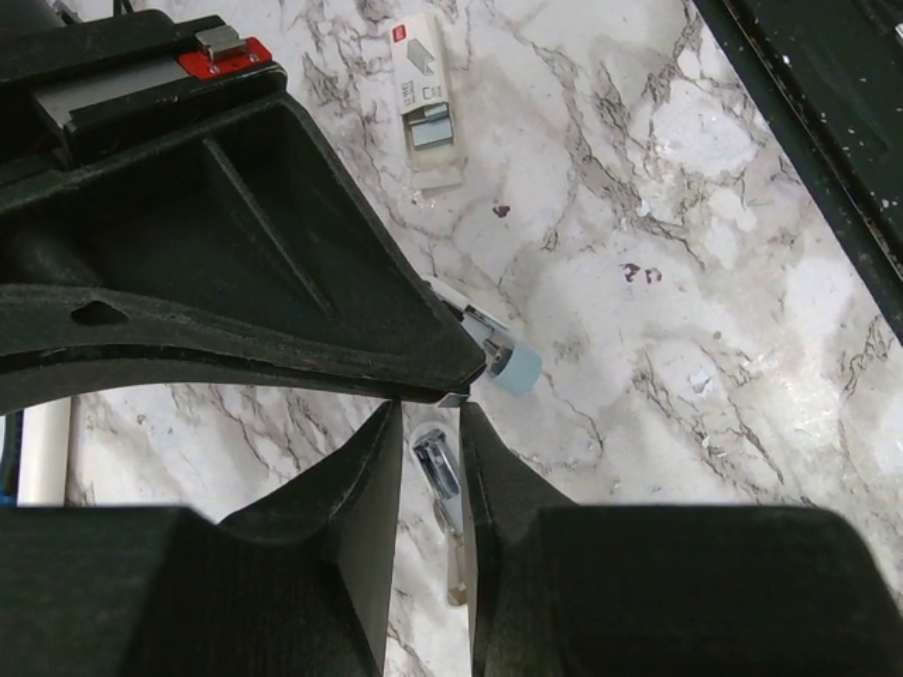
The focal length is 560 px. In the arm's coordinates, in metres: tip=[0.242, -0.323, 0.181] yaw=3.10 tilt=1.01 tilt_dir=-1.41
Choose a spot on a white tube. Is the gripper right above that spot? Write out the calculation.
White tube: at (45, 429)
Where the gripper would land: (533, 409)
Offset right in the picture ≈ -0.326 m
Offset up in the picture ≈ -0.015 m
Picture right, in the arm's axes = (cos(yaw), sin(yaw)) = (cos(3.10), sin(3.10)) = (-0.999, 0.042)
Picture up, in the arm's axes = (-sin(yaw), cos(yaw)) = (-0.042, -0.999)
Move = offset right × picture right + offset up × picture up = -0.326 × (-0.999, 0.042) + (-0.015) × (-0.042, -0.999) = (0.326, 0.001) m
Target = tip + move = (0.242, -0.323) + (0.326, 0.001) = (0.568, -0.322) m
Length of the move = √(0.326² + 0.001²) = 0.326 m
Lined up (within 0.02 m)? 0.326 ≥ 0.02, so no
